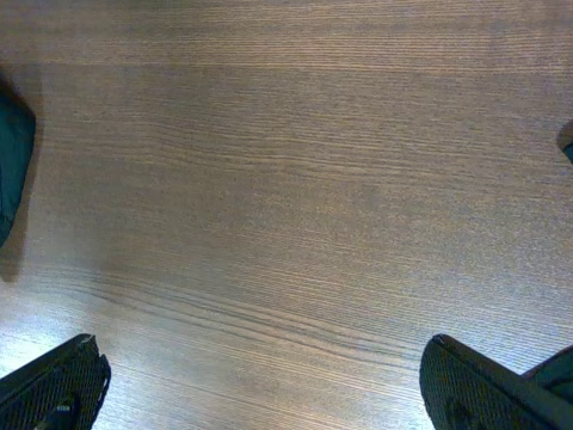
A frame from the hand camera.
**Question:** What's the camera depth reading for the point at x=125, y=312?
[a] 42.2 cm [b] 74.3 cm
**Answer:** [a] 42.2 cm

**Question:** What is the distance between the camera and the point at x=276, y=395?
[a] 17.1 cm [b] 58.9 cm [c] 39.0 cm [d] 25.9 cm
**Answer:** [c] 39.0 cm

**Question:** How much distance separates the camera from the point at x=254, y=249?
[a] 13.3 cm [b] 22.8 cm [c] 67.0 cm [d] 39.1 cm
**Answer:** [d] 39.1 cm

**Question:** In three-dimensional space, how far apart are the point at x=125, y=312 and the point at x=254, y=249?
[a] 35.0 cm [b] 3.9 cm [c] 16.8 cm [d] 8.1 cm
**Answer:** [c] 16.8 cm

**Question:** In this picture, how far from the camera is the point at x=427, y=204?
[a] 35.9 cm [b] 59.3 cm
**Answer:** [a] 35.9 cm

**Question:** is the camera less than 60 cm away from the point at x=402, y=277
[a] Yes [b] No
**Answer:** [a] Yes

